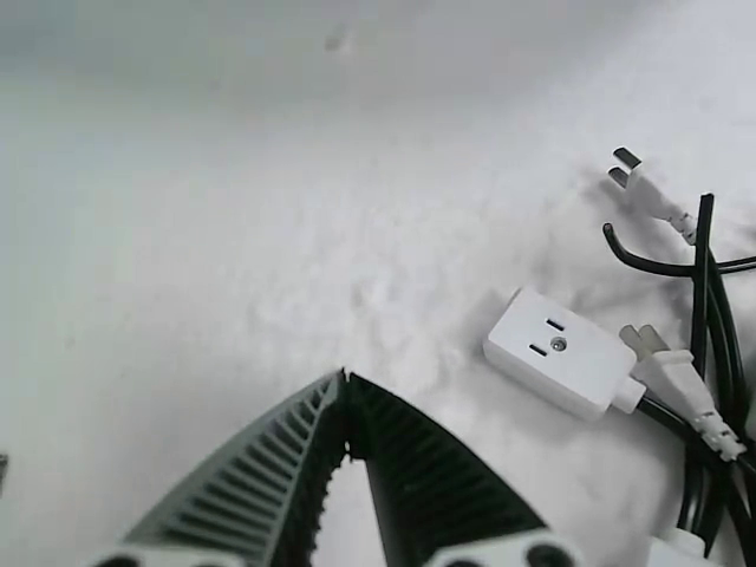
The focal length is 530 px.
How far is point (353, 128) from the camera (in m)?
0.308
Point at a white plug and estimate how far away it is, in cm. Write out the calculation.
Position in the image: (541, 343)
Edges: (545, 398), (591, 321)
Size in pixels = √((591 - 545)² + (398 - 321)²) = 90 px
Actual size ≈ 3.4 cm
Depth = focal length · actual size / size in pixels = 530 · 3.4 / 90 = 20.0 cm
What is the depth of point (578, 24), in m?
0.315
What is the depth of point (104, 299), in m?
0.275
